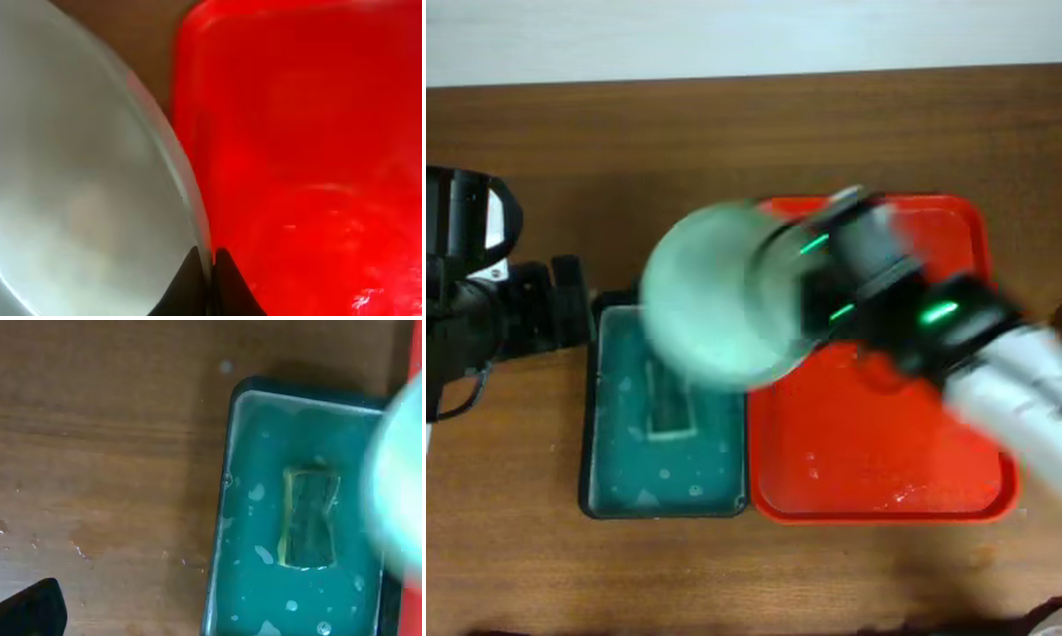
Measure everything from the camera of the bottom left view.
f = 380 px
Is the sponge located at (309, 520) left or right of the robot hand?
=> I'm going with right.
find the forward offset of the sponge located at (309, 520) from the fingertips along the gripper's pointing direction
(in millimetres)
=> Around 236 millimetres forward.
